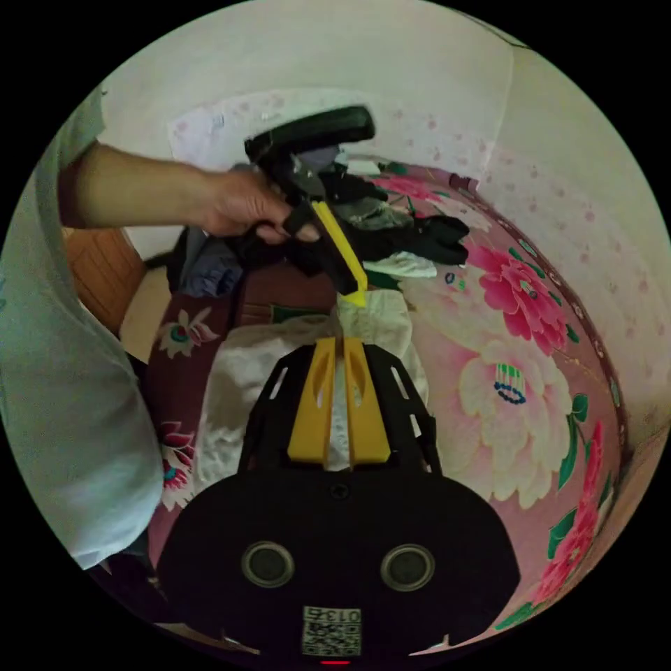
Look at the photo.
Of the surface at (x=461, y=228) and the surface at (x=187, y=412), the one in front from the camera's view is the surface at (x=187, y=412).
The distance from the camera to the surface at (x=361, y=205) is 20.7 inches.
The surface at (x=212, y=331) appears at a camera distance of 13.7 inches.
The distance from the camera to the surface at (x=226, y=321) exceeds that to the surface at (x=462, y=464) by 4.5 inches.
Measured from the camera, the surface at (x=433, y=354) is 13.9 inches away.
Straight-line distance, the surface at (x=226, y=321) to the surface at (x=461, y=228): 27.5 inches.
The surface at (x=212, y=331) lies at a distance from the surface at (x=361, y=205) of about 21.6 inches.
